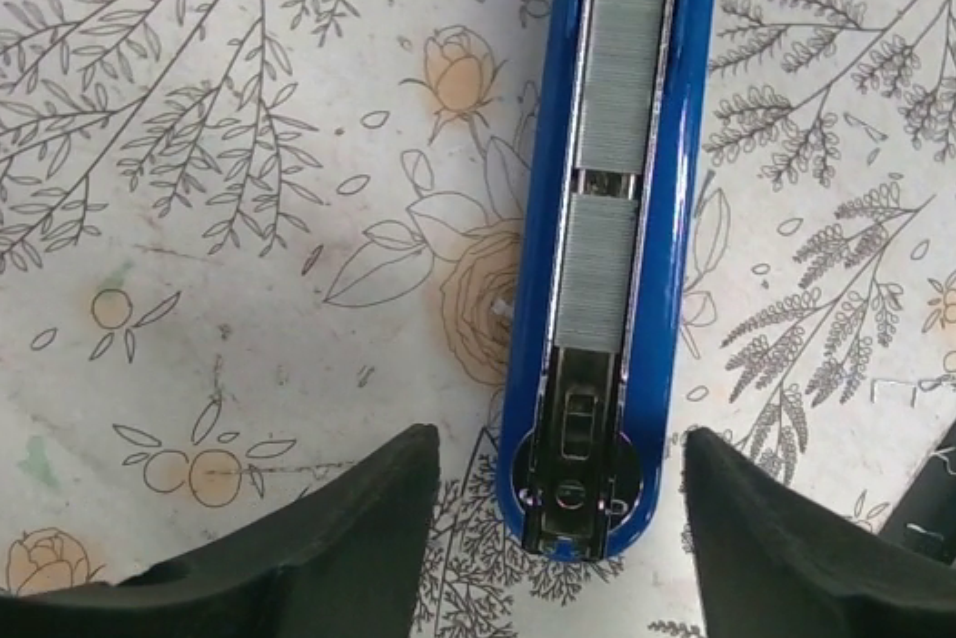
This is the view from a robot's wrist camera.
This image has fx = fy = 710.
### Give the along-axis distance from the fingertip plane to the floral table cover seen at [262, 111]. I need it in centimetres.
5.8

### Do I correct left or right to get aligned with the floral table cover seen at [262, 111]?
left

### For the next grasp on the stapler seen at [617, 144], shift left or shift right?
right

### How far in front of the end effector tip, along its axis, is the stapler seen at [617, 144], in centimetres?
4.2

